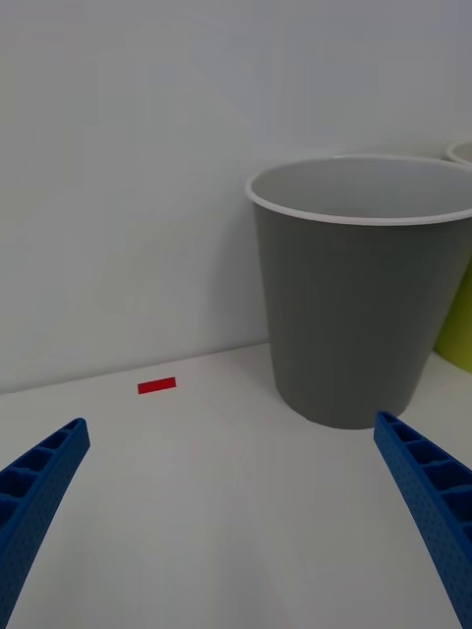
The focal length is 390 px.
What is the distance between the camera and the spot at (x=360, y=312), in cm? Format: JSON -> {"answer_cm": 30.3}
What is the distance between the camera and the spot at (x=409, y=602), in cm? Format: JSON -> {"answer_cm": 26.4}
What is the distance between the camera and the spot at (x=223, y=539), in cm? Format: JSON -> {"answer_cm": 30.9}
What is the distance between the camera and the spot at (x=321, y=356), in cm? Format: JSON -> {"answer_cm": 34.8}
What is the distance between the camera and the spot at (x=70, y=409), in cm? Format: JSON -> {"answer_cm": 44.4}
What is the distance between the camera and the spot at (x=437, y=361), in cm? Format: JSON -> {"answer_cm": 47.1}
